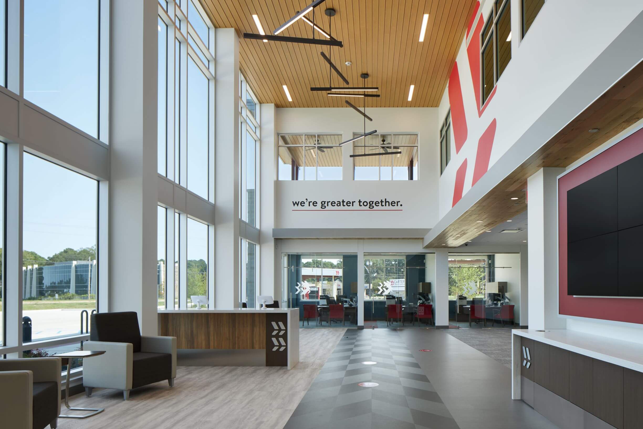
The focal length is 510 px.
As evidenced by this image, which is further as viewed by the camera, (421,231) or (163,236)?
(421,231)

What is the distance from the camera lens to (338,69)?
12195 mm

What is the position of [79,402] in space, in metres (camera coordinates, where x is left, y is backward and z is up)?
(2.64, -5.52, -2.05)

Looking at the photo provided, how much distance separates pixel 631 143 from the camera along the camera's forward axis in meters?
4.08

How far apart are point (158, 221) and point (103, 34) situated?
3.10 metres

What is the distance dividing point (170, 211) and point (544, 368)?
651cm

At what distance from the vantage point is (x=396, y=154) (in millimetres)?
16031

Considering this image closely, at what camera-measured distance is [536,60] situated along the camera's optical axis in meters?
5.92

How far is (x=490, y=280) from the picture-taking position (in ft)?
56.3

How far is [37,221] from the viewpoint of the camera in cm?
553

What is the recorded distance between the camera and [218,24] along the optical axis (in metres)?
11.1

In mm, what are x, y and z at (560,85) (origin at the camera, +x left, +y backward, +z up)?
(-2422, -5137, 1310)

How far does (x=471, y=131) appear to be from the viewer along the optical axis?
32.8 feet

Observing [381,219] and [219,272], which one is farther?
[381,219]

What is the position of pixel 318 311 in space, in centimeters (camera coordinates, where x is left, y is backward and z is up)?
(10, -1658, -316)

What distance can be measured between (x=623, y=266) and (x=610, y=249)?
0.90 feet

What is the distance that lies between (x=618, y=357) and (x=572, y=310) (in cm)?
192

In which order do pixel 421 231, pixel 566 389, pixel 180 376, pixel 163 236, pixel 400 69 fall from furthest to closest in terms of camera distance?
pixel 421 231
pixel 400 69
pixel 163 236
pixel 180 376
pixel 566 389

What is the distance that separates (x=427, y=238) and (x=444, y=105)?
3.98 m

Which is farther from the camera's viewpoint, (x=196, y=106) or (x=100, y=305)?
(x=196, y=106)

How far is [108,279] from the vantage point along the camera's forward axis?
6.69 meters

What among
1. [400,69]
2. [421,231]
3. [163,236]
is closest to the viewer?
[163,236]

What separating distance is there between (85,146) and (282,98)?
32.1 feet
